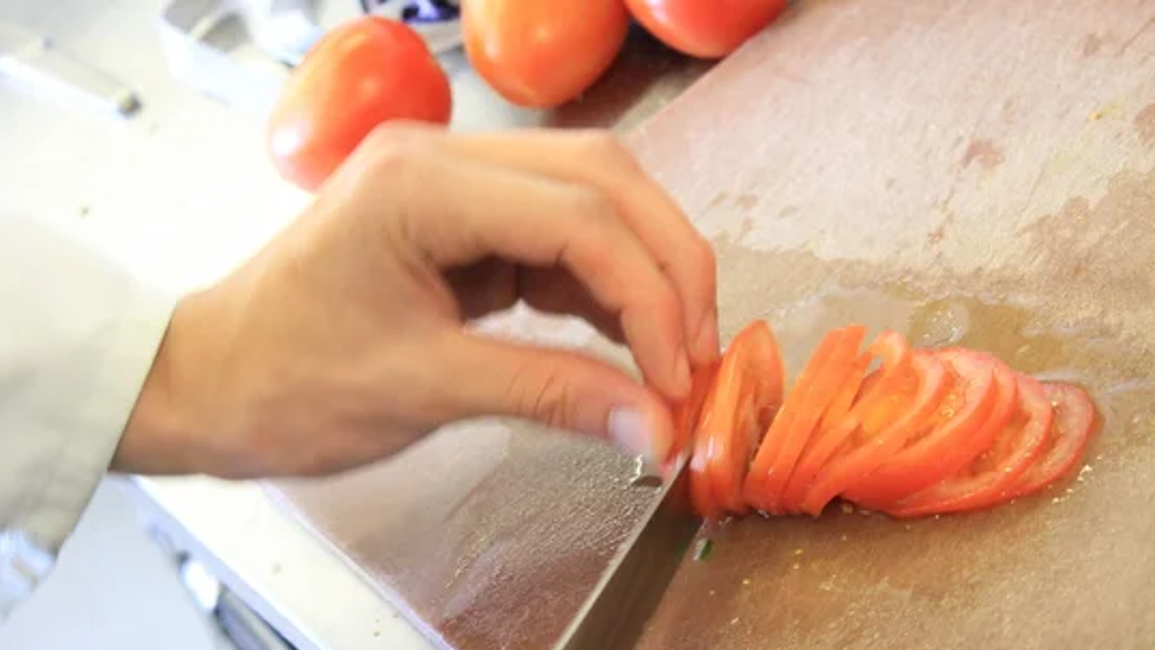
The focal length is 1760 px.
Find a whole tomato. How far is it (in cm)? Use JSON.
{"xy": [353, 95], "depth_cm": 54.4}
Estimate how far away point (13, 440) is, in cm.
43.4
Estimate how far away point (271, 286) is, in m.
0.43
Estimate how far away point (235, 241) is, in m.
0.58
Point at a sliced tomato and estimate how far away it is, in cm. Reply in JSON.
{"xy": [735, 419], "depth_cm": 44.2}
